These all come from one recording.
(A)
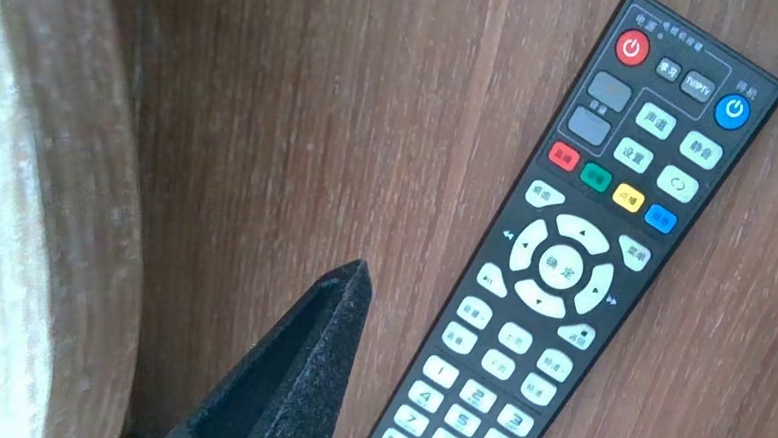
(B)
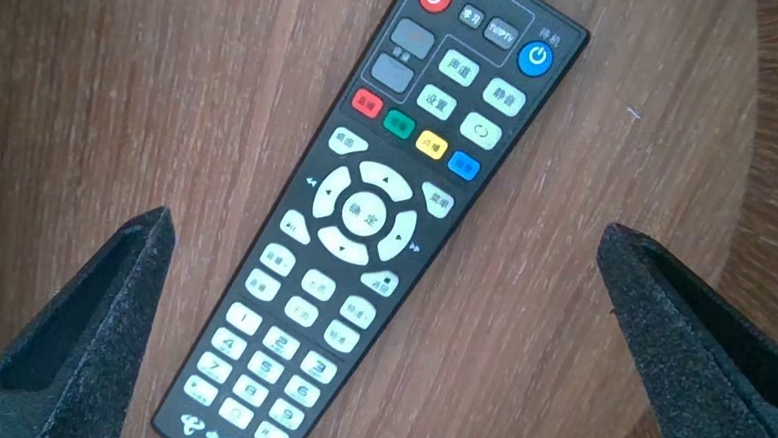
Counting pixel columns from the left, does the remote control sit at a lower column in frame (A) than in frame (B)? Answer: No.
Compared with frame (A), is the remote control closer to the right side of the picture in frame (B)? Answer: No.
